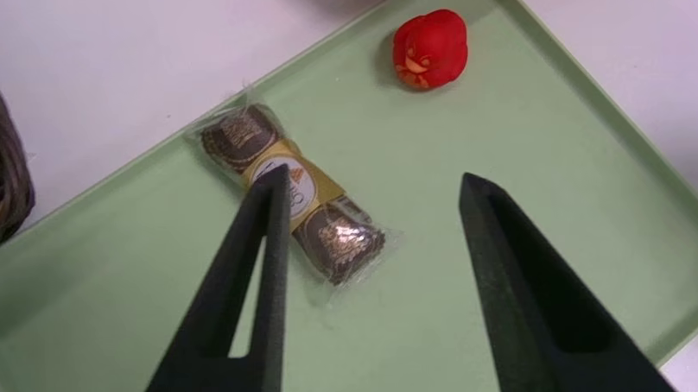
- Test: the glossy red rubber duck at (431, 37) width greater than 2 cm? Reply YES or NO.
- YES
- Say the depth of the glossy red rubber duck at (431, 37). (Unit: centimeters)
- Approximately 32.5 cm.
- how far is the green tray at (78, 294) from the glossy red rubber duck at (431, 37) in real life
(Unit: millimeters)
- Best guess: 251 mm.
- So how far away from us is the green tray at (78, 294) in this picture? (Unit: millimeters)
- The green tray at (78, 294) sits about 314 mm away.
